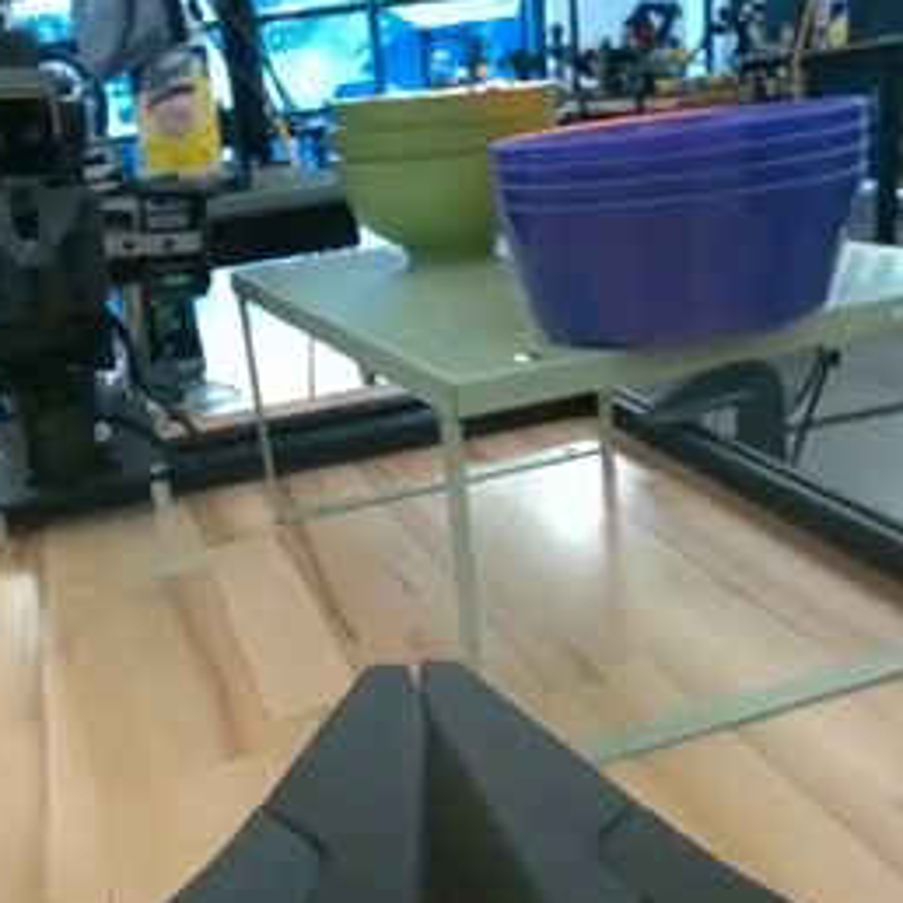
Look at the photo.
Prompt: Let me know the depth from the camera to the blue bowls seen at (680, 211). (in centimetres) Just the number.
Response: 33

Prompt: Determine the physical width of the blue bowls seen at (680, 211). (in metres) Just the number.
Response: 0.07

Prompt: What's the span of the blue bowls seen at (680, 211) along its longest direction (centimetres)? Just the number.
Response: 10

